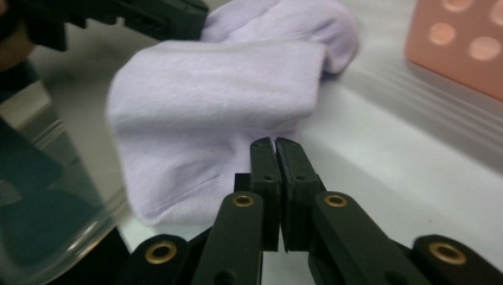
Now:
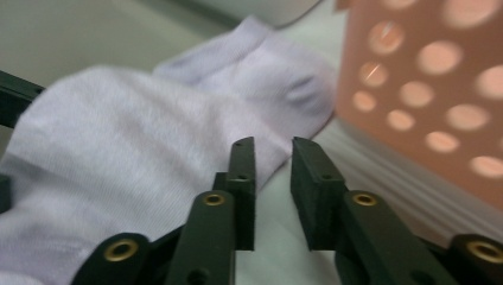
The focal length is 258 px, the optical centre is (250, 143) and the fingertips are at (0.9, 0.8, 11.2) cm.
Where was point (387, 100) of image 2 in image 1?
[470, 27]
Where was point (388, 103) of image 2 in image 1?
[470, 31]
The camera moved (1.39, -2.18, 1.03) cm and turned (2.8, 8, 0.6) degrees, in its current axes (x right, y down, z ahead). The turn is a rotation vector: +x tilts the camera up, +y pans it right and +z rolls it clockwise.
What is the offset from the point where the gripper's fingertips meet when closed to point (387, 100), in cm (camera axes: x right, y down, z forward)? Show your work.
Match in image 1: (470, 27)
Lens distortion: small
Corrected for the turn = (470, 27) rotated by (-2.8, -8, -0.6) degrees = (410, 50)
Parallax in y = 50 - 100 = -50 px
Pixels from centre = 50 - 143 = -93 px
Depth = (focal length · move down - pixels from centre · move ahead) / parallax = (258 · (-2.18) - (-93) · 1.03) / (-50) = (-562.44 - (-95.79)) / (-50) = -466.65 / (-50) = 9.3 cm
Right of the camera = (x - centre x) · depth / focal length = (387 - 250) · 9.3 / 258 = 4.9 cm
Down from the camera = (y - centre y) · depth / focal length = (100 - 143) · 9.3 / 258 = -1.6 cm
From the fingertips = (right, down, depth) - fingertips = (4.9, -1.6, 9.3) - (0.9, 0.8, 11.2) = (4.0, -2.4, -1.9) cm
Between the fingers? no
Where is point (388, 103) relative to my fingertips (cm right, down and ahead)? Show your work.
Match in image 1: (470, 31)
Lens distortion: small
Corrected for the turn = (470, 31) rotated by (-2.8, -8, -0.6) degrees = (410, 54)
Parallax in y = 54 - 103 = -49 px
Pixels from centre = 54 - 143 = -89 px
Depth = (focal length · move down - pixels from centre · move ahead) / parallax = (258 · (-2.18) - (-89) · 1.03) / (-49) = (-562.44 - (-91.67)) / (-49) = -470.77 / (-49) = 9.6 cm
Right of the camera = (x - centre x) · depth / focal length = (388 - 250) · 9.6 / 258 = 5.1 cm
Down from the camera = (y - centre y) · depth / focal length = (103 - 143) · 9.6 / 258 = -1.5 cm
From the fingertips = (right, down, depth) - fingertips = (5.1, -1.5, 9.6) - (0.9, 0.8, 11.2) = (4.2, -2.3, -1.6) cm
Between the fingers? no
